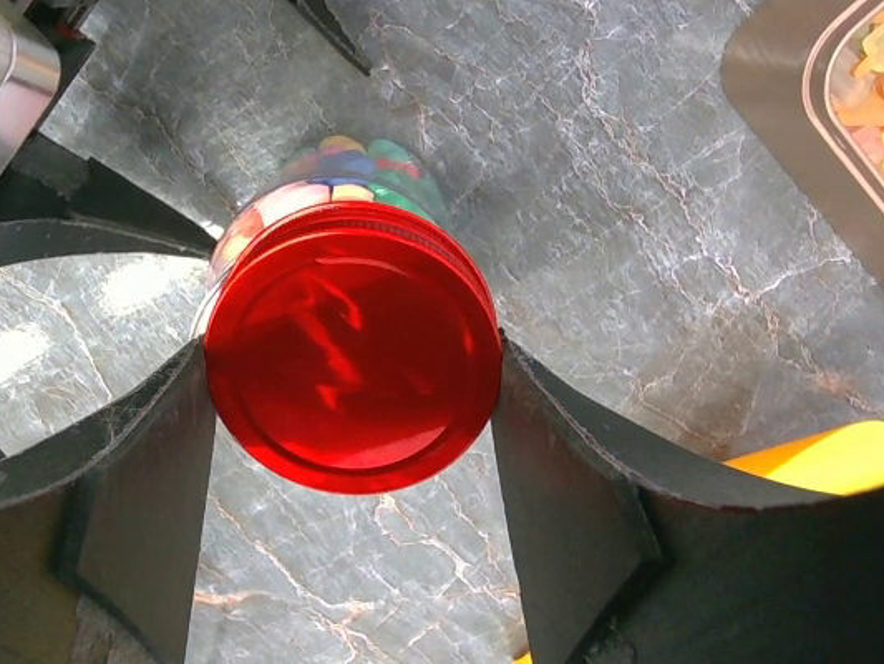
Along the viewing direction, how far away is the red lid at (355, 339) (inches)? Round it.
5 in.
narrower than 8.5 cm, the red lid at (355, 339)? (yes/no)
Yes.
